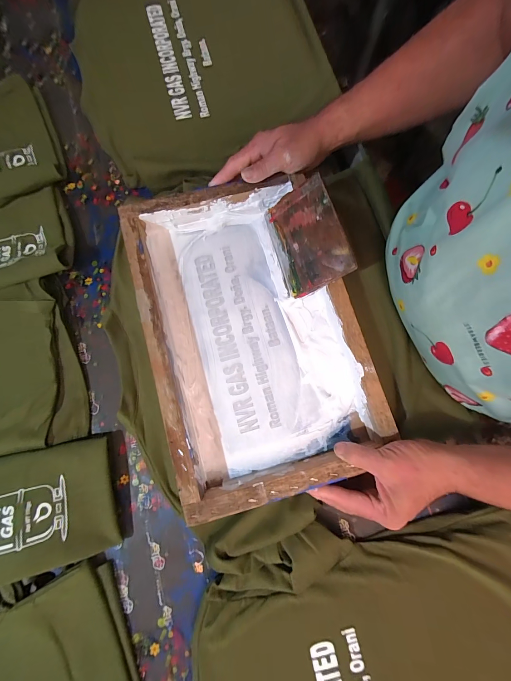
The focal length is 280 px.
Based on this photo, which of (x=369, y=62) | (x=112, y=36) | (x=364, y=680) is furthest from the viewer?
(x=369, y=62)

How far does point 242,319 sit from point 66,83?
1.829ft

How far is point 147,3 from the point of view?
1.751 ft

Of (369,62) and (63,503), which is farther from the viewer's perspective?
(369,62)

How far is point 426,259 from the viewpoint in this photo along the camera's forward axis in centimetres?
31.8

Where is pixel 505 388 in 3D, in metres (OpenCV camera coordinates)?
(0.252, 0.048, 0.287)

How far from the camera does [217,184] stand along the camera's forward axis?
41.9 centimetres

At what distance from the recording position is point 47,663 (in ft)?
1.136

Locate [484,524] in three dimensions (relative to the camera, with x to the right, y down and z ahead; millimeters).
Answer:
(297, 239, 369)

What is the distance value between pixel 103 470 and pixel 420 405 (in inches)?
17.55

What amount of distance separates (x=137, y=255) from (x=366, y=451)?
0.383 m

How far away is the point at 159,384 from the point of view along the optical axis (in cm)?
35.7

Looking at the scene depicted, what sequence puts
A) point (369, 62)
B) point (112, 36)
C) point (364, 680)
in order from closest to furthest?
point (364, 680) → point (112, 36) → point (369, 62)

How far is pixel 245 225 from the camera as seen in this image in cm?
45.0

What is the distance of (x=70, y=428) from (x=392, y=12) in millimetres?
1632

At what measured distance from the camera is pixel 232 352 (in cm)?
41.0

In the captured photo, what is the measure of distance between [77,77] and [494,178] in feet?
2.265

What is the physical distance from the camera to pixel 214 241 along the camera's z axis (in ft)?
1.448

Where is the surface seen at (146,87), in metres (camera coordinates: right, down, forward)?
(-0.192, -0.446, 0.501)

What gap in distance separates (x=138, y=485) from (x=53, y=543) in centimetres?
10.8

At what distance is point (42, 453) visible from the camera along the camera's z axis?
378 millimetres

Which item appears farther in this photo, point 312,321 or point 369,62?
point 369,62
